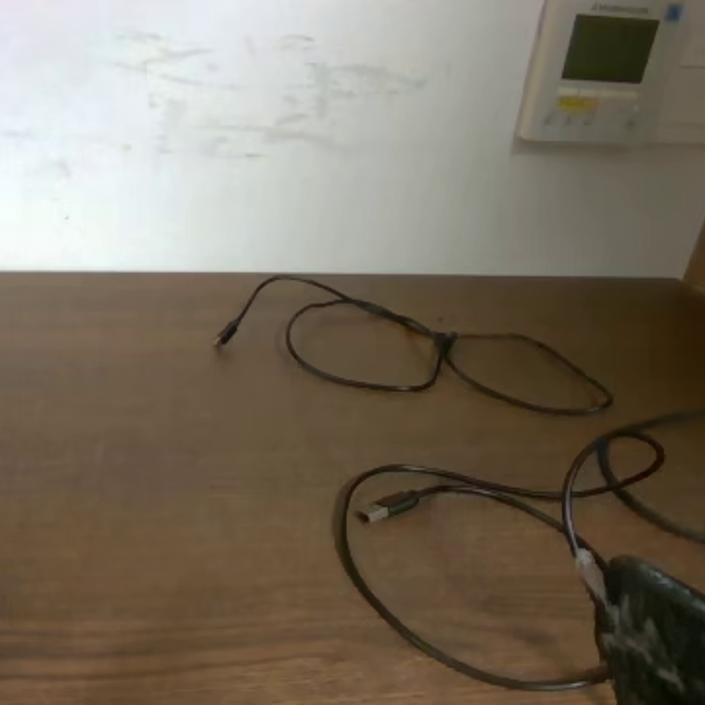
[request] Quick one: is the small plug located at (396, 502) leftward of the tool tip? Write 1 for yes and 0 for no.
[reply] 0
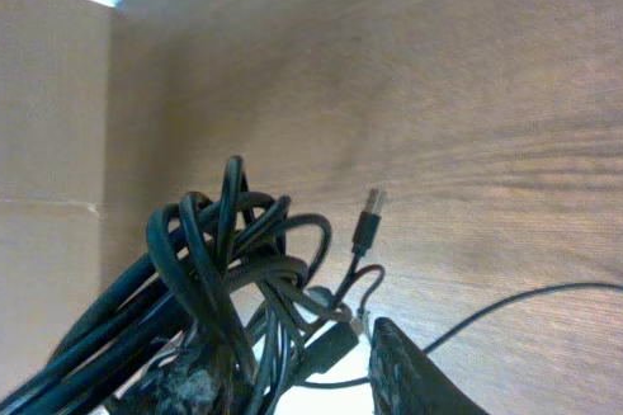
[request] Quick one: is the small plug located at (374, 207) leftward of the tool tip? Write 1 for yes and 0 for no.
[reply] 0
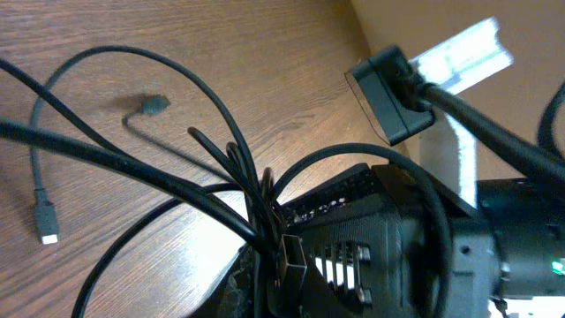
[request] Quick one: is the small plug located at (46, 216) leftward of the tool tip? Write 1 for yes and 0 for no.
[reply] 1
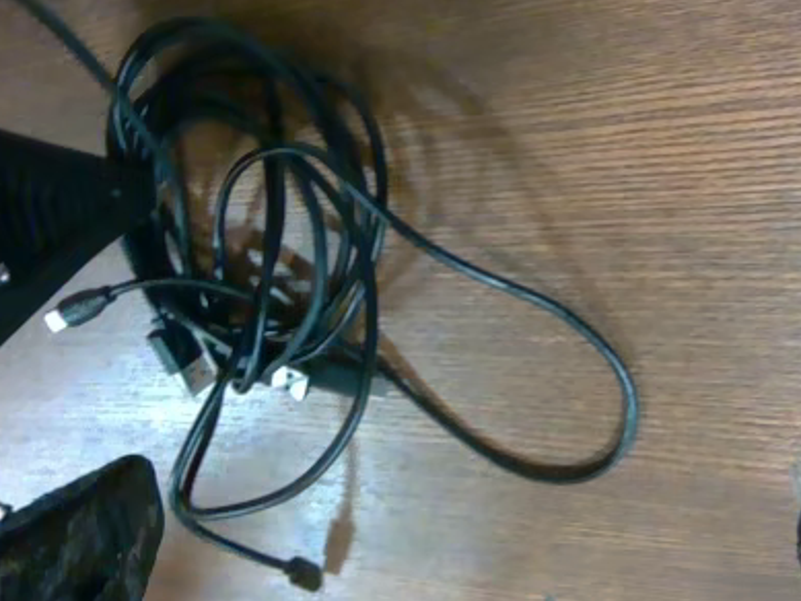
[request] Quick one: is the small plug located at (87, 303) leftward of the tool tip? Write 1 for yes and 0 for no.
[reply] 1
